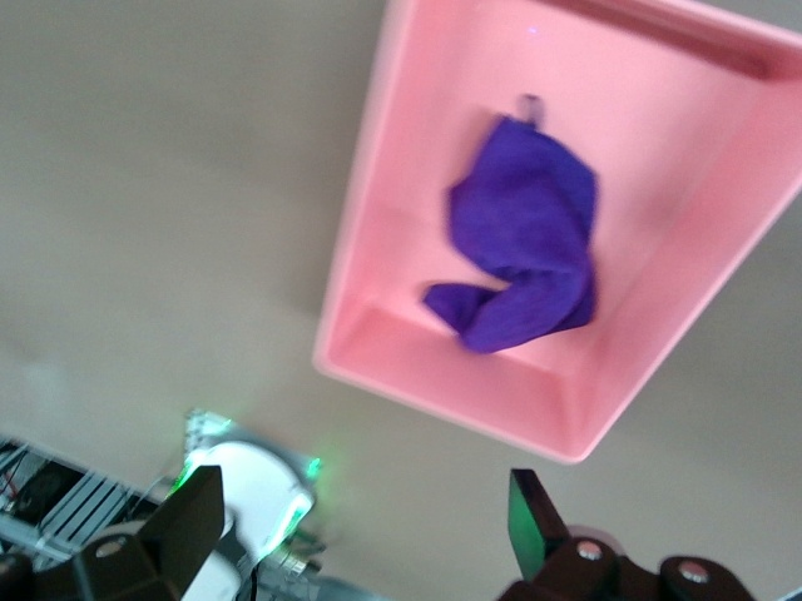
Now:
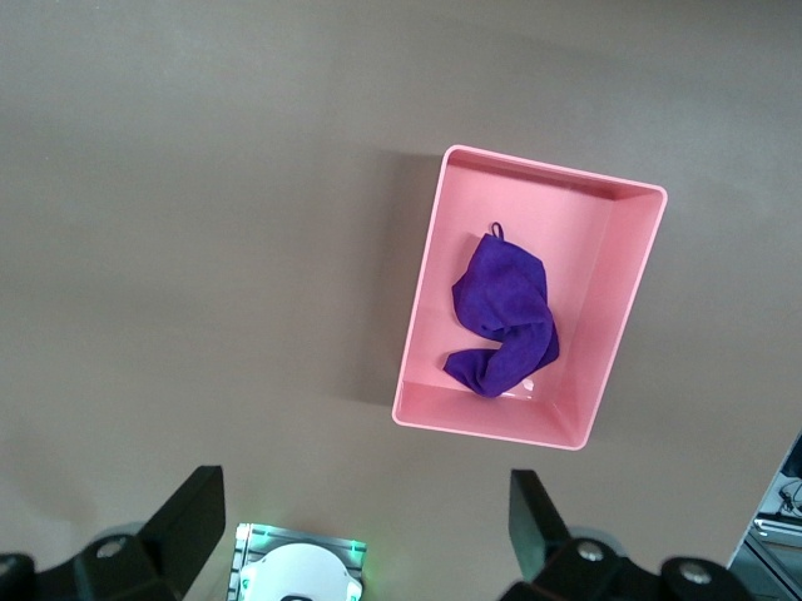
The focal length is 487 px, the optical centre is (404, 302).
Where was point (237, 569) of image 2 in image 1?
[187, 450]
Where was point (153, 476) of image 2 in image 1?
[98, 343]
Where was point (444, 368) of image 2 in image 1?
[422, 301]
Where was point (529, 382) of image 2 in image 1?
[540, 345]
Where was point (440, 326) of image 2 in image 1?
[423, 242]
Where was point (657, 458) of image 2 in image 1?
[703, 477]
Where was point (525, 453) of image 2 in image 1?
hidden
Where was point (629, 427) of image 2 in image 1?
[675, 432]
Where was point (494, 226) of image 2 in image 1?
[525, 100]
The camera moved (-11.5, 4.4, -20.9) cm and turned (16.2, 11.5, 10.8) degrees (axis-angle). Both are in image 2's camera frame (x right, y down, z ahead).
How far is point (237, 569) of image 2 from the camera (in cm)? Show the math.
Match in image 1: (187, 450)
Lens distortion: small
Without the rotation = (187, 450) rotated by (-16.2, -11.5, -10.8) degrees = (64, 716)
Parallax in x = 64 - 237 = -173 px
Pixels from centre = 64 - 404 = -340 px
Depth = (focal length · move right - pixels from centre · move ahead) / parallax = (487 · (-11.5) - (-340) · (-20.9)) / (-173) = (-5600.5 - 7106) / (-173) = -12706.5 / (-173) = 73.4 cm
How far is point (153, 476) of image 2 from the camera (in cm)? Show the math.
Match in image 1: (98, 343)
Lens distortion: small
Without the rotation = (98, 343) rotated by (-16.2, -11.5, -10.8) degrees = (-68, 596)
Parallax in x = -68 - 153 = -221 px
Pixels from centre = -68 - 404 = -472 px
Depth = (focal length · move right - pixels from centre · move ahead) / parallax = (487 · (-11.5) - (-472) · (-20.9)) / (-221) = (-5600.5 - 9864.8) / (-221) = -15465.3 / (-221) = 70.0 cm
